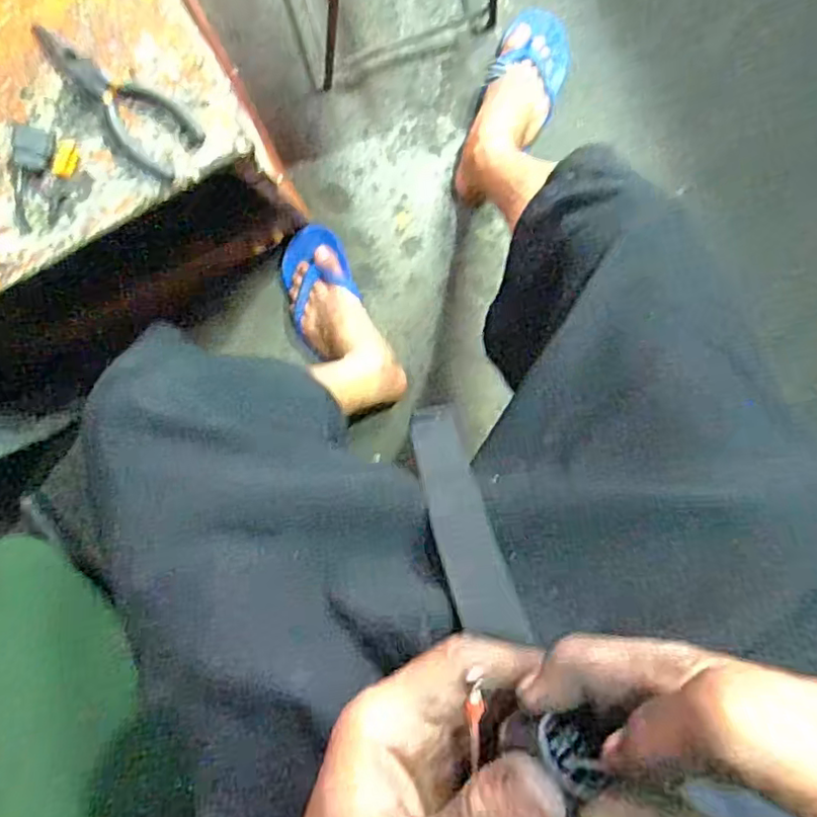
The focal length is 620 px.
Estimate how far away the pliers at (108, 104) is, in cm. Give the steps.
Edge pixels: (32, 28), (198, 149)
Physical size across the line of sight: about 15.2 cm
Size in pixels = sqrt((198 - 32)^2 + (149 - 28)^2) = 205 px
Depth = focal length * physical size / size in pixels = 620 * 15.2 / 205 = 46.0 cm
